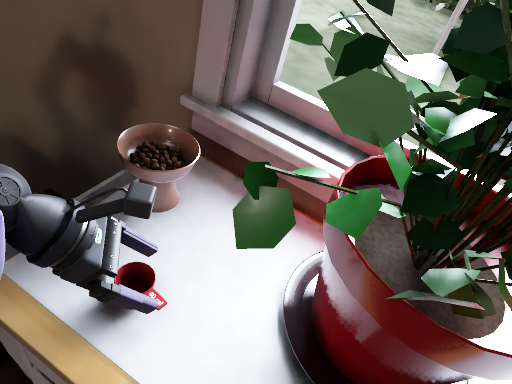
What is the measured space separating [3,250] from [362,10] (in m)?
0.39

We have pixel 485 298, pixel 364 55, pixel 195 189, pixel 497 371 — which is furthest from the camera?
pixel 195 189

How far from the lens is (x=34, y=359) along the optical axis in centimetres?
51.2

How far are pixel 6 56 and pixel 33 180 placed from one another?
1.535 ft

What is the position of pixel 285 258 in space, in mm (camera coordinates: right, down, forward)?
(47, 107, 582)

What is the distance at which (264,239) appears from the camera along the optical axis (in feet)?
0.95

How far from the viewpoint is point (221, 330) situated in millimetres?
469

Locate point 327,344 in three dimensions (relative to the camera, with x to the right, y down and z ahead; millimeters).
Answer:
(90, 192, 456)

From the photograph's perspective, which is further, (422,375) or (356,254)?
(422,375)

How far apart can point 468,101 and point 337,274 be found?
0.23 m

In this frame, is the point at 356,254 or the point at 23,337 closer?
the point at 356,254

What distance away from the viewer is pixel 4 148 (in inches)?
51.40

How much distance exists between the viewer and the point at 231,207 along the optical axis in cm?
64.0

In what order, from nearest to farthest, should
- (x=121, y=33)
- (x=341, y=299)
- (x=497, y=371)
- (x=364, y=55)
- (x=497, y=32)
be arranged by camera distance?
(x=497, y=32)
(x=497, y=371)
(x=364, y=55)
(x=341, y=299)
(x=121, y=33)

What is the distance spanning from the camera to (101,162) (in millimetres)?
1035

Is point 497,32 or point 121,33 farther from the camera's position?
point 121,33

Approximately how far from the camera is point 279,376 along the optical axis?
1.452ft

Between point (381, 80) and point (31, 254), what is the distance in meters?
0.32

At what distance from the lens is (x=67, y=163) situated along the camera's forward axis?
1134 millimetres

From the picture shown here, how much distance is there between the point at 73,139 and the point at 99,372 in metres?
0.82

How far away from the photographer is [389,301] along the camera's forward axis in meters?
0.31

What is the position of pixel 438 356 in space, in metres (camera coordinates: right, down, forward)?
(0.154, 0.139, 0.307)

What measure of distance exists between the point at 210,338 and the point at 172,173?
0.750 ft
